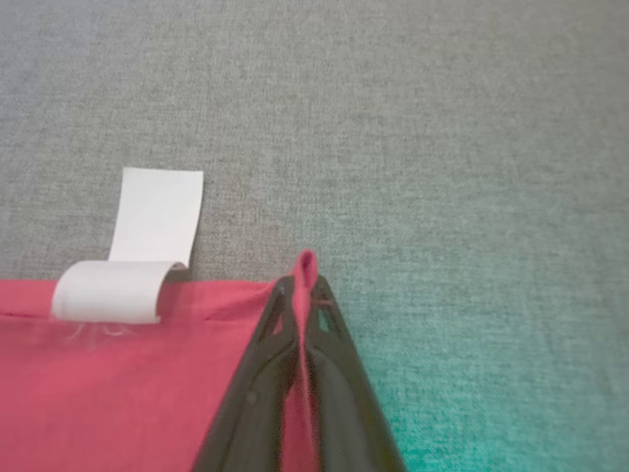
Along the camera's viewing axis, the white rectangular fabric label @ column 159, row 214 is 11.3 cm out.
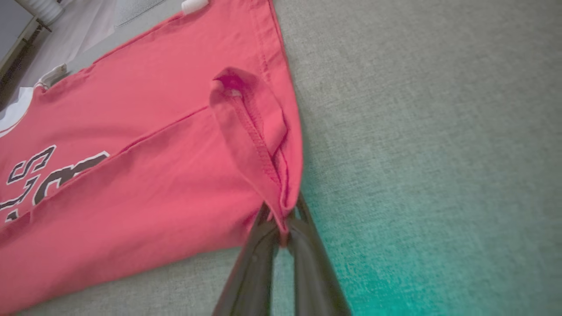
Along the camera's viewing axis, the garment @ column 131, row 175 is 13.6 cm out.
